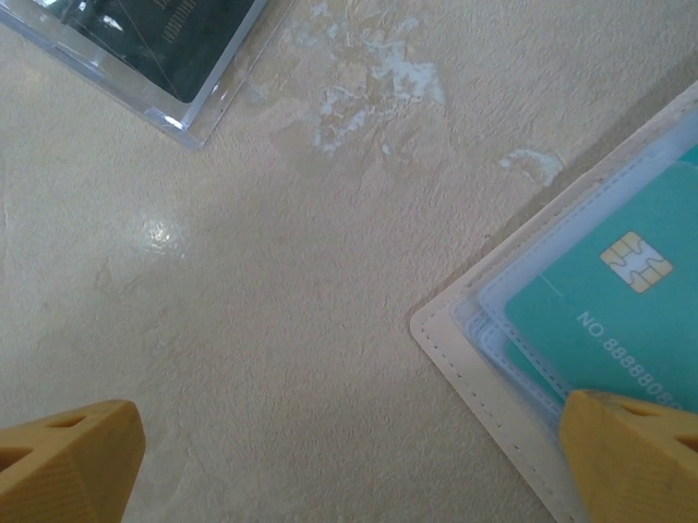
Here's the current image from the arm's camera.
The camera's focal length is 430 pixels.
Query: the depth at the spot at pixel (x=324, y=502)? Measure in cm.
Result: It's about 11.5 centimeters away.
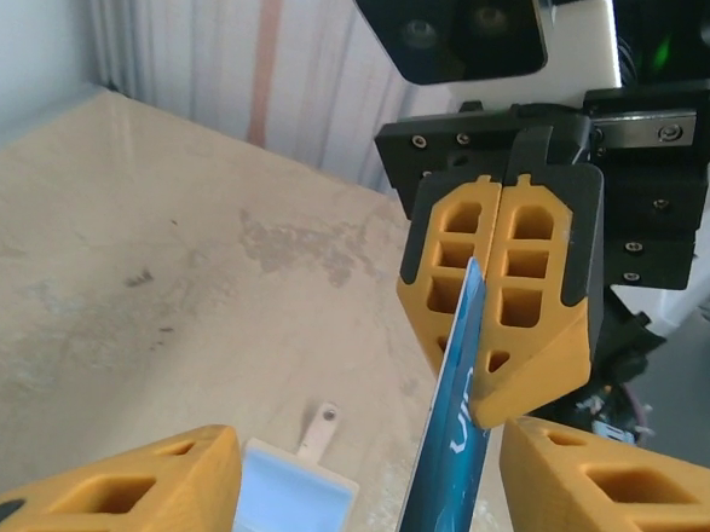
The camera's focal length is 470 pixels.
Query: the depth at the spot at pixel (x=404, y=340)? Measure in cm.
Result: It's about 53.8 centimeters away.
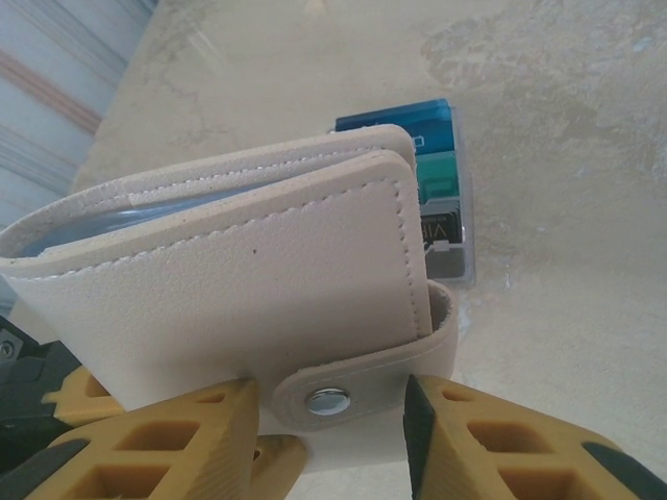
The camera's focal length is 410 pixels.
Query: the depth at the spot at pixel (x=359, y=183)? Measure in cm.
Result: It's about 6.2 centimeters away.
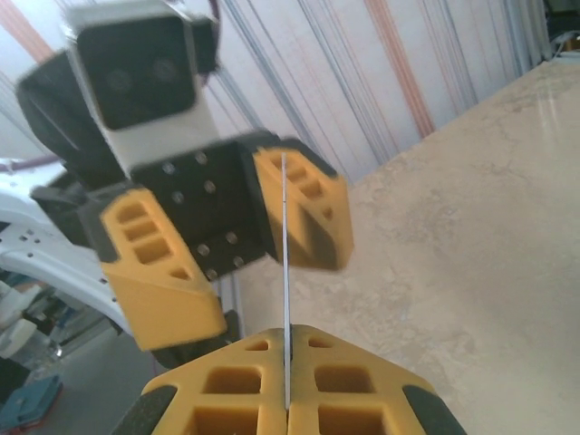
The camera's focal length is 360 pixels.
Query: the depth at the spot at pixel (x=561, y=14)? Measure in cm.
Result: It's about 240.4 centimeters away.
